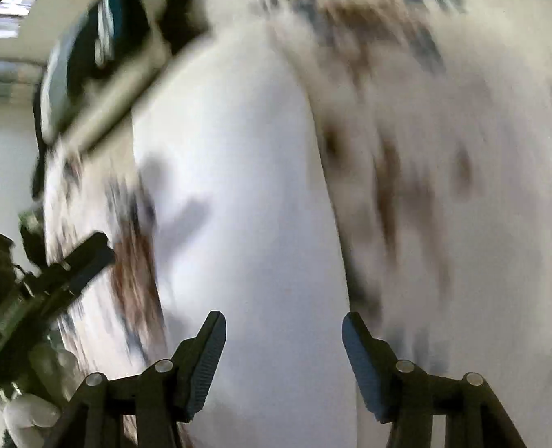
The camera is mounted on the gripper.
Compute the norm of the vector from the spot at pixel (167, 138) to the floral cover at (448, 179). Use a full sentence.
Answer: The distance from the spot at pixel (167, 138) to the floral cover at (448, 179) is 11.3 in.
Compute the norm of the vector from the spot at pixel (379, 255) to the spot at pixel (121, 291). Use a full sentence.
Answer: The distance from the spot at pixel (379, 255) to the spot at pixel (121, 291) is 13.5 in.
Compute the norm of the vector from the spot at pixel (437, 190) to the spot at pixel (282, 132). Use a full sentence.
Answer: The distance from the spot at pixel (437, 190) to the spot at pixel (282, 132) is 5.2 in.
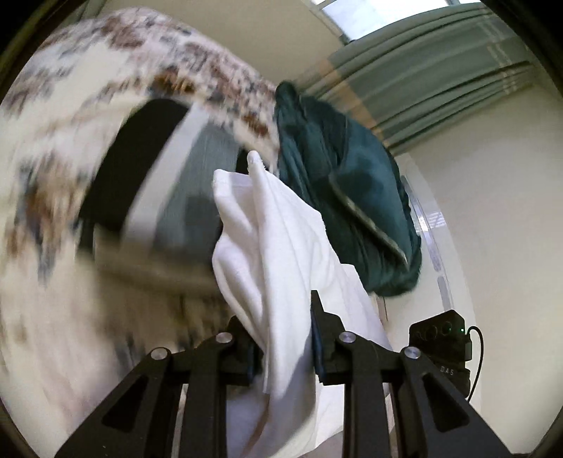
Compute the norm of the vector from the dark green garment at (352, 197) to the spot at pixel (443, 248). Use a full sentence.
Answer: The distance from the dark green garment at (352, 197) to the spot at pixel (443, 248) is 31.0 in.
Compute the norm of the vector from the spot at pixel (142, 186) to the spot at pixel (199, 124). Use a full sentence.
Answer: The distance from the spot at pixel (142, 186) to the spot at pixel (199, 124) is 4.5 in.
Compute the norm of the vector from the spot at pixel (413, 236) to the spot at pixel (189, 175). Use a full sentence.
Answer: The distance from the spot at pixel (413, 236) to the spot at pixel (189, 175) is 38.4 in.
